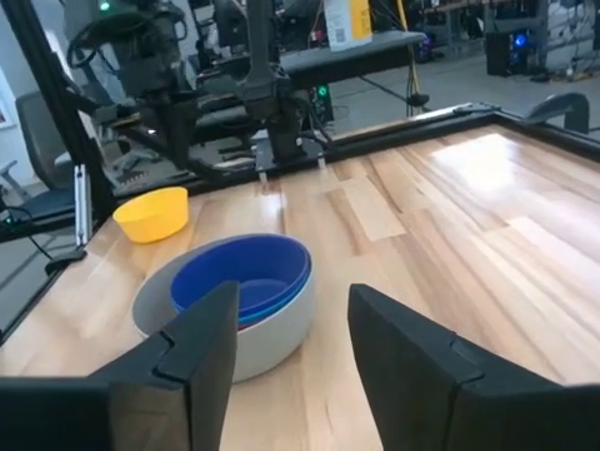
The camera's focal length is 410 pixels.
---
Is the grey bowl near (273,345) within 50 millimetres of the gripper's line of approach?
no
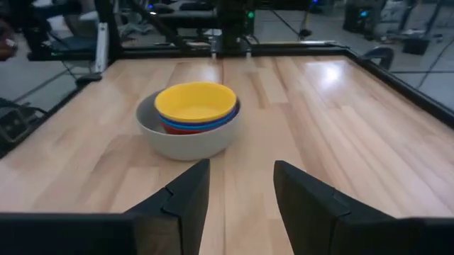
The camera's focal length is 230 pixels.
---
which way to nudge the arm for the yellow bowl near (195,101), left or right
left
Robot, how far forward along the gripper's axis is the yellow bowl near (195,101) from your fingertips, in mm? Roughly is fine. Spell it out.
two hundred eighty millimetres
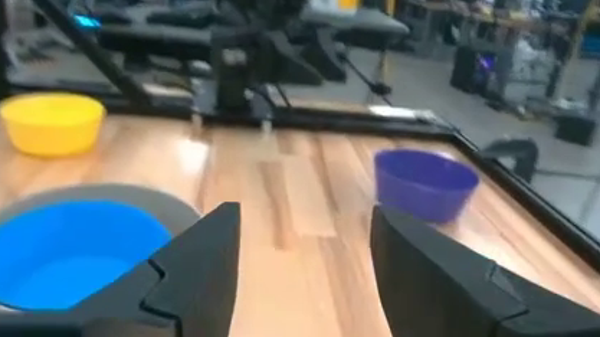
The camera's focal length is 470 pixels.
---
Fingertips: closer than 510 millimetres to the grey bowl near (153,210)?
yes
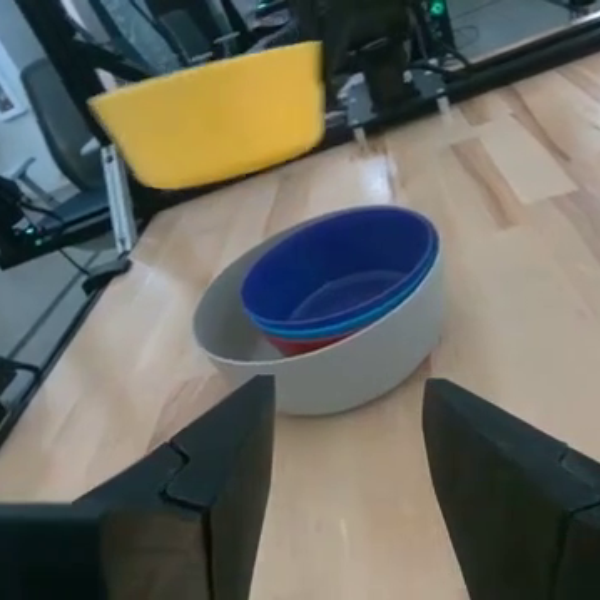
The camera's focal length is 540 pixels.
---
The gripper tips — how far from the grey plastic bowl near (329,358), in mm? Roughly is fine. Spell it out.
one hundred fifty-six millimetres
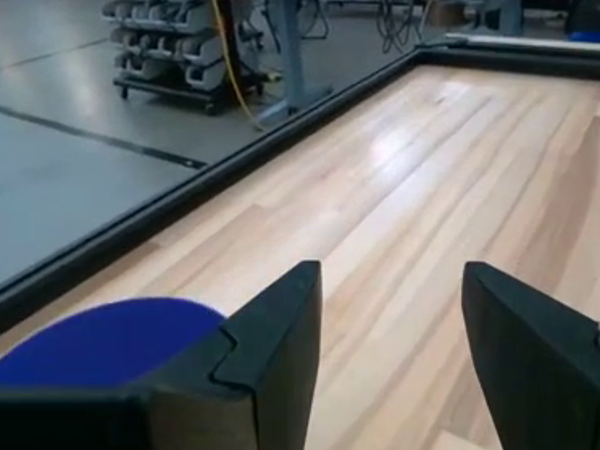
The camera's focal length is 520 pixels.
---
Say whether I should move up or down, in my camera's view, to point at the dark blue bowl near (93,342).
down
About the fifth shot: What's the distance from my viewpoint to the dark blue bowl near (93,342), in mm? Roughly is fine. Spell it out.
two hundred forty-five millimetres
